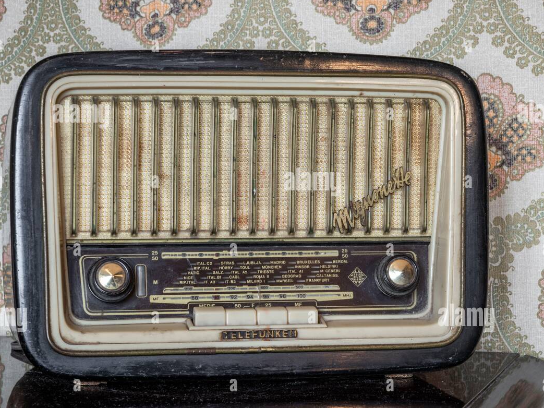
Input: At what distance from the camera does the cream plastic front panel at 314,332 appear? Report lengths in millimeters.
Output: I'd estimate 580 mm.
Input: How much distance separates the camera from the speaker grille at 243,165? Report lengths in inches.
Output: It's 23.1 in away.
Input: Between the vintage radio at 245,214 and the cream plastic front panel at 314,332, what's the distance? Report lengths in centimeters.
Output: That's roughly 8.9 cm.
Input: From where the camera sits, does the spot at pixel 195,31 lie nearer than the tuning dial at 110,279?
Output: No.
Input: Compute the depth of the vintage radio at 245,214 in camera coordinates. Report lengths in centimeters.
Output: It's about 59.0 cm away.
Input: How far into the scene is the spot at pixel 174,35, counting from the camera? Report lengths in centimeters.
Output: Estimated at 69.0 cm.
